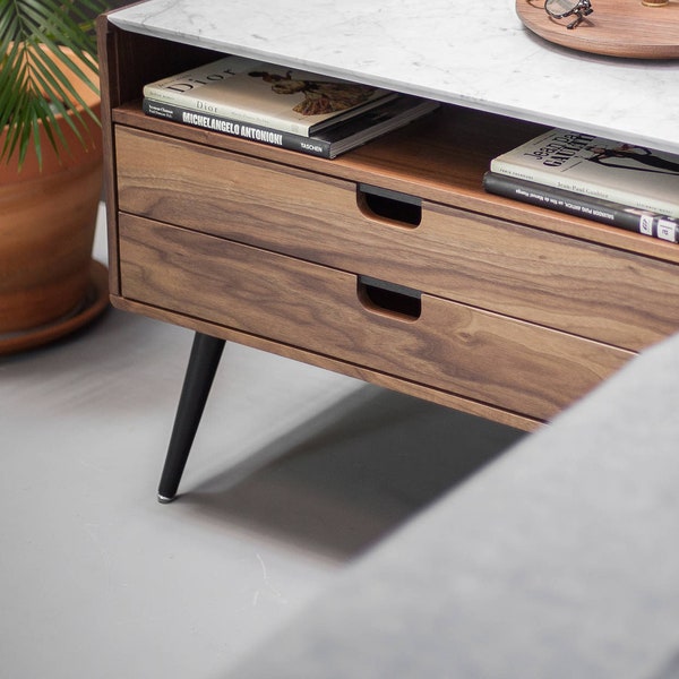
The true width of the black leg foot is 0.1 feet.
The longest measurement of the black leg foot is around 0.8 feet.
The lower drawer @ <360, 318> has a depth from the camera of 7.7 feet.
